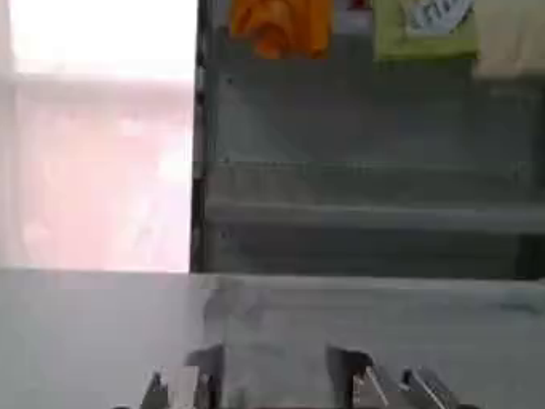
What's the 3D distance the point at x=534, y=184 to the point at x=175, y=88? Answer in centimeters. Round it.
100 centimeters

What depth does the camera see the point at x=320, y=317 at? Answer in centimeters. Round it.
43 centimeters

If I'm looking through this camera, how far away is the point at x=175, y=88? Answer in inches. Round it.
59 inches

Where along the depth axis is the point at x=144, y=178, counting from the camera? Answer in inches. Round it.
61 inches

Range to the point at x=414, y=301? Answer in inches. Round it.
19 inches

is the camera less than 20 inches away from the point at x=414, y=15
No

